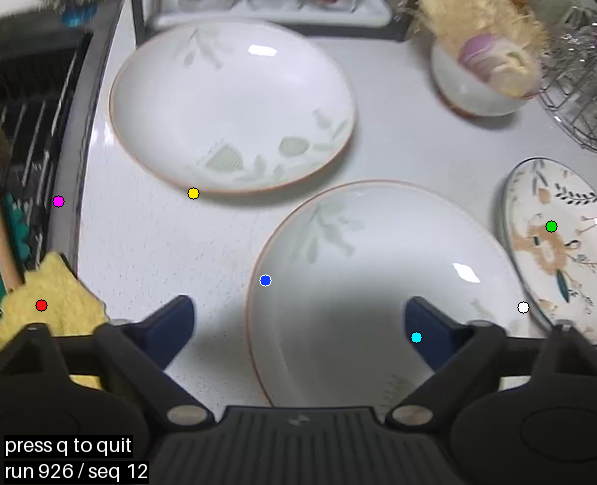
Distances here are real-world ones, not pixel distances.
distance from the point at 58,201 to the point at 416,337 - 24.7cm
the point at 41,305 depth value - 20.3cm
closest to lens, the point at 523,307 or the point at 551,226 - the point at 523,307
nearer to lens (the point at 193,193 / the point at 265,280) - the point at 265,280
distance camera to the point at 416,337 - 13.2cm
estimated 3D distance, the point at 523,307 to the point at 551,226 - 12.8cm
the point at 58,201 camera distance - 23.5cm
